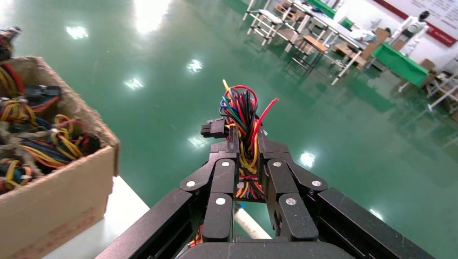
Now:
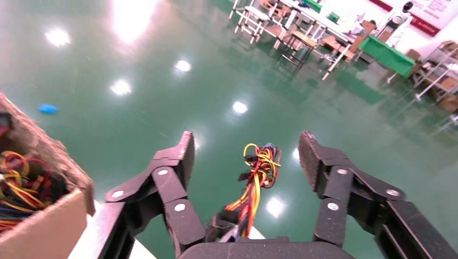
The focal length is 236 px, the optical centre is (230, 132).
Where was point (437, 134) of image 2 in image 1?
[446, 145]
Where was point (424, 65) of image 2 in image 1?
[438, 76]
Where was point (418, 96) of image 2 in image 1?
[430, 106]
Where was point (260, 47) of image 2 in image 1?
[272, 50]
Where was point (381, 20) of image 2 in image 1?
[396, 28]
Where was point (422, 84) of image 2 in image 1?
[435, 95]
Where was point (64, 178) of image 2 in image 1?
[98, 138]
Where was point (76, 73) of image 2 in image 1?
[97, 64]
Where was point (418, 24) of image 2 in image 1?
[434, 34]
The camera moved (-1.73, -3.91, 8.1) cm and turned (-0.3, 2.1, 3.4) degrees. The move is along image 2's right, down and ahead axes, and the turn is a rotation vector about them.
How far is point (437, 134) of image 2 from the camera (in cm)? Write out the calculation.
Match in image 1: (446, 145)
Lens distortion: small
Corrected for the turn = (446, 145) rotated by (0.3, -2.1, -3.4) degrees = (431, 131)
Disparity in x = 431 - 437 = -6 px, too small to triangulate
Depth by eye ≈ 348.8 cm
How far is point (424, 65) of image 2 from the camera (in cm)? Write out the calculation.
Match in image 1: (438, 76)
Lens distortion: small
Corrected for the turn = (438, 76) rotated by (0.3, -2.1, -3.4) degrees = (420, 65)
Disparity in x = 420 - 424 = -4 px, too small to triangulate
Depth by eye ≈ 461.1 cm
